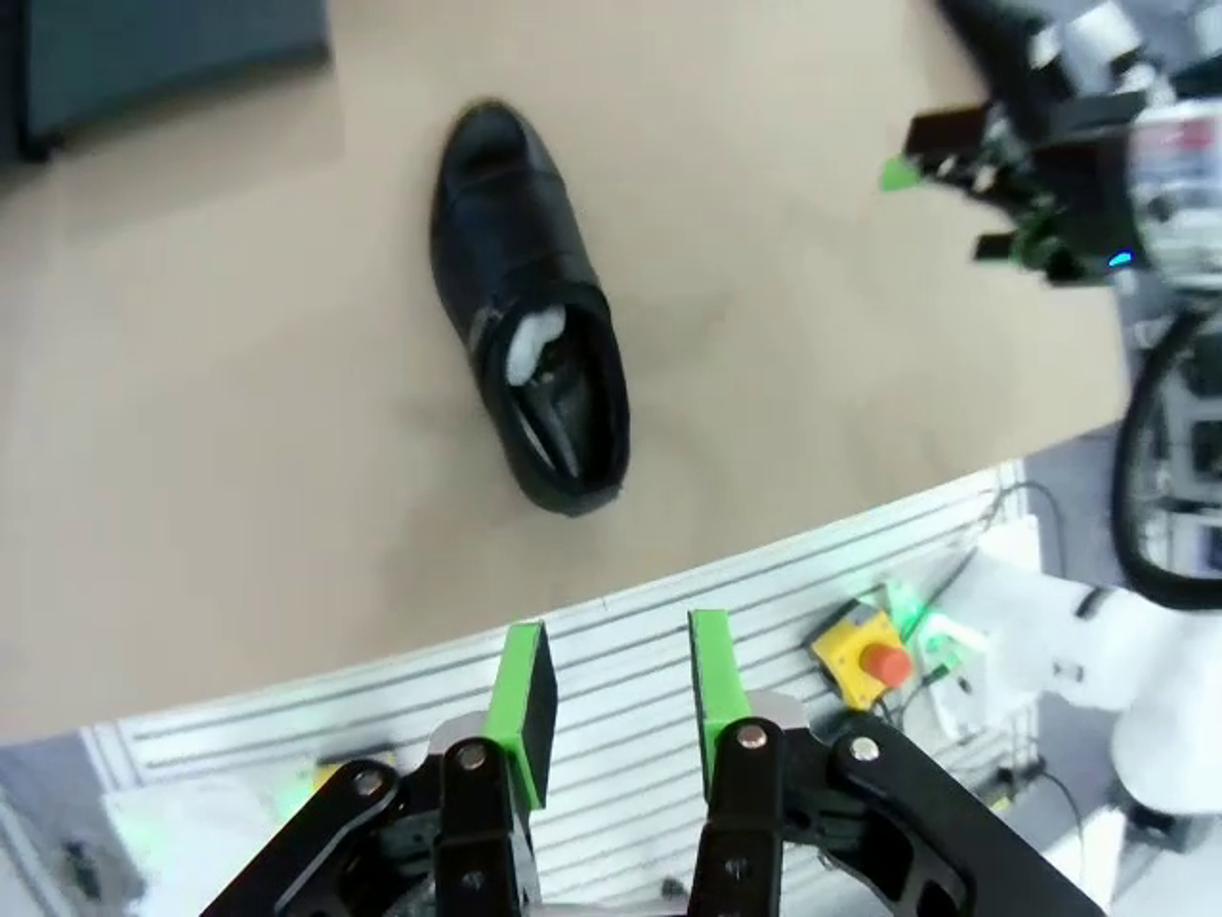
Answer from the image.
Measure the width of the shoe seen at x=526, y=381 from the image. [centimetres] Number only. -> 9
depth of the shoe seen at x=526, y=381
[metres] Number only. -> 0.39
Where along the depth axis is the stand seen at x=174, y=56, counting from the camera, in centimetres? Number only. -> 31
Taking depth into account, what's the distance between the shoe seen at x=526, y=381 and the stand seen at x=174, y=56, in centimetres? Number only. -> 31
